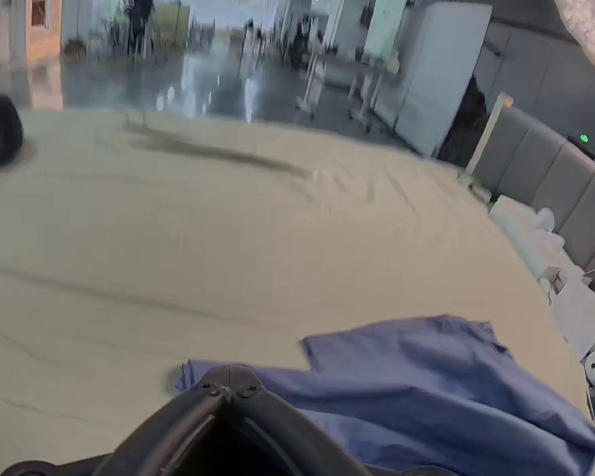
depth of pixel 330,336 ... 310 mm
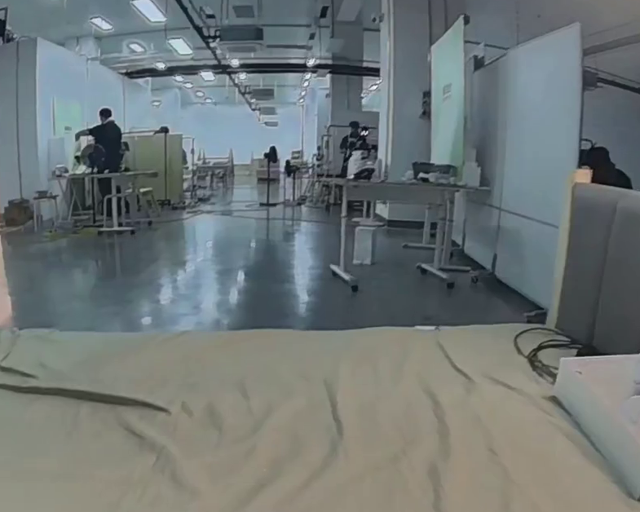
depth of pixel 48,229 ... 5527 mm
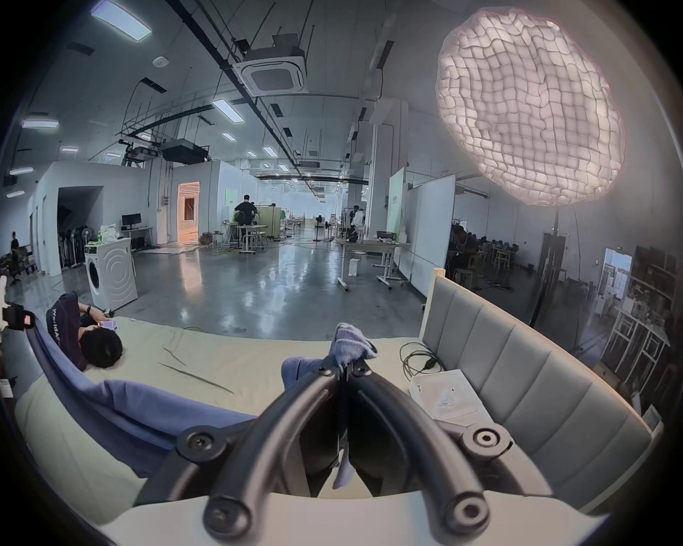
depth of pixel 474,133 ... 616 mm
